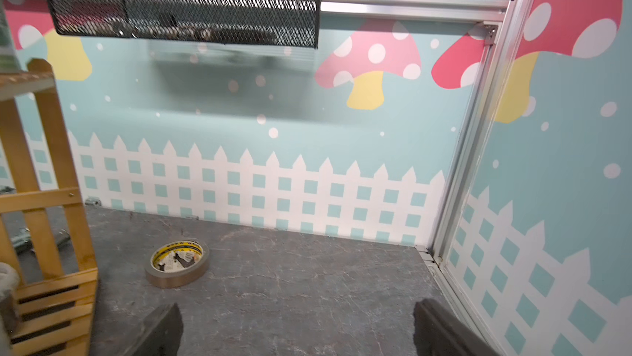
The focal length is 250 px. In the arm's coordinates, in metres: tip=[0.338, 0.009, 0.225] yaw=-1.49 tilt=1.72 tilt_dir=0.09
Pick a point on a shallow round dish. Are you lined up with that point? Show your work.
Shallow round dish: pixel (177, 264)
Spot straight below the gripper: below the image
Gap right in the image ~ -0.189 m
Gap up in the image ~ 0.279 m
Image right, in the arm's axes = (cos(yaw), sin(yaw)) = (cos(-1.49), sin(-1.49)) = (0.081, -0.997)
Image up, in the arm's axes = (-sin(yaw), cos(yaw)) = (0.997, 0.081)
Move = gap right * image right + gap up * image up = -0.189 * (0.081, -0.997) + 0.279 * (0.997, 0.081) = (0.263, 0.211) m
New position = tip + move = (0.338, 0.009) + (0.263, 0.211) = (0.601, 0.220) m
Distance to move = sqrt(0.263**2 + 0.211**2) = 0.337 m
Lined up (within 0.02 m)? 0.337 >= 0.02, so no
